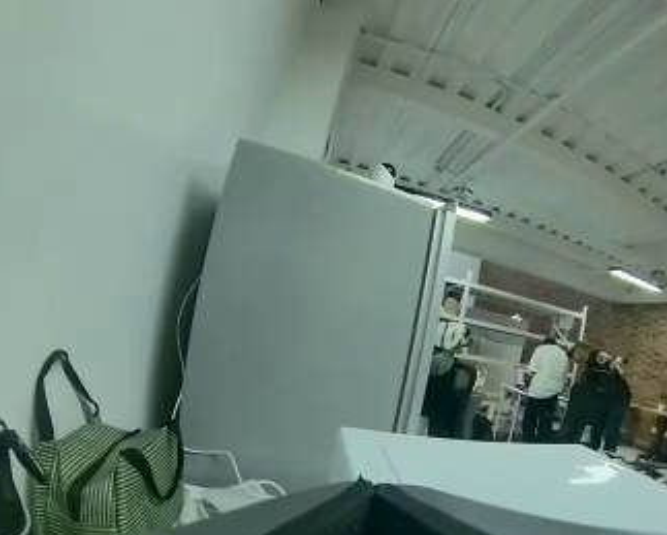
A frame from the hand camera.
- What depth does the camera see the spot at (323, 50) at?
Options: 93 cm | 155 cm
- 155 cm
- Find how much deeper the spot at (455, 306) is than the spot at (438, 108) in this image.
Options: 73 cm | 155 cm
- 155 cm
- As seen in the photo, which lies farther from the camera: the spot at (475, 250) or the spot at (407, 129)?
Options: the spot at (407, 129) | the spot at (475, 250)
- the spot at (475, 250)
